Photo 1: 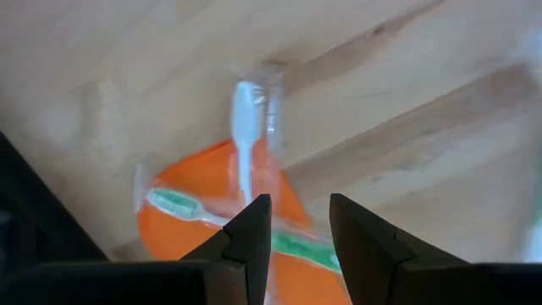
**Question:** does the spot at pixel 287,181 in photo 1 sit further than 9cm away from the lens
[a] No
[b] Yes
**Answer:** [b]

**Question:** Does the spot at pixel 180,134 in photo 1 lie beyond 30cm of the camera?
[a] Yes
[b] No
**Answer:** [b]

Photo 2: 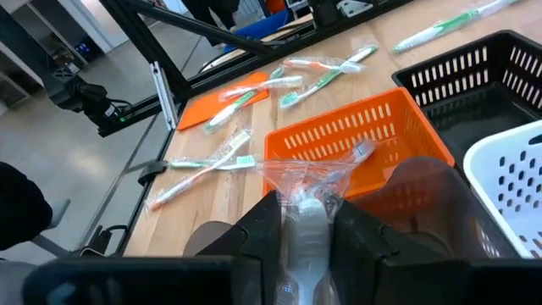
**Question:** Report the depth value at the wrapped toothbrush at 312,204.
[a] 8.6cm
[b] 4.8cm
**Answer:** [a]

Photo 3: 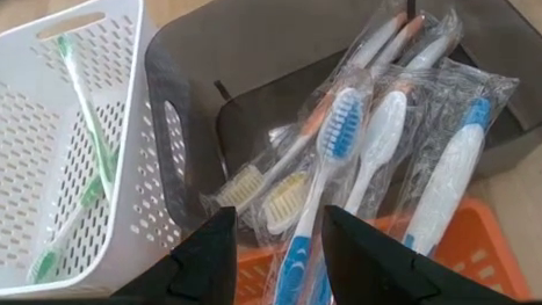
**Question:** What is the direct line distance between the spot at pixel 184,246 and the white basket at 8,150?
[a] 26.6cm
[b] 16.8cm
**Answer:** [a]

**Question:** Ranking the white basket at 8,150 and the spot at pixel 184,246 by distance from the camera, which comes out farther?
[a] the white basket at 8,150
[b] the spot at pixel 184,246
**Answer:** [a]

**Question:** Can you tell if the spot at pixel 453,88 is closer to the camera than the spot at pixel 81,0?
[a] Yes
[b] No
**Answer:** [a]

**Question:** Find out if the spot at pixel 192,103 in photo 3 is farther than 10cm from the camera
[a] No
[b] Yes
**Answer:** [b]

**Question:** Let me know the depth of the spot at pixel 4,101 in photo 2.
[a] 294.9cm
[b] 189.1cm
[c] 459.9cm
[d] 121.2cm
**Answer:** [c]

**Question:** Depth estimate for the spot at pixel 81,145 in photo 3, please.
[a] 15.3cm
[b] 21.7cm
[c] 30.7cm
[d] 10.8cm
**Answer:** [c]

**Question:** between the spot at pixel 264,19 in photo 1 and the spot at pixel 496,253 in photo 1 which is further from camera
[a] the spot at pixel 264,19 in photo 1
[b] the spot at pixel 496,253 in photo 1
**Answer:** [b]

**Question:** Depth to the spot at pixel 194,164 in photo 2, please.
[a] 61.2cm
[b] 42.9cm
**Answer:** [b]

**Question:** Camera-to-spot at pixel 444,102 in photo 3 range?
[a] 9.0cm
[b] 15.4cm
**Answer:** [b]

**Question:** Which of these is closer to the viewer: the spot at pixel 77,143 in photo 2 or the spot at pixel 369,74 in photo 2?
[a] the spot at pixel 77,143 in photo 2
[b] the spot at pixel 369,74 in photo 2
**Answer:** [b]

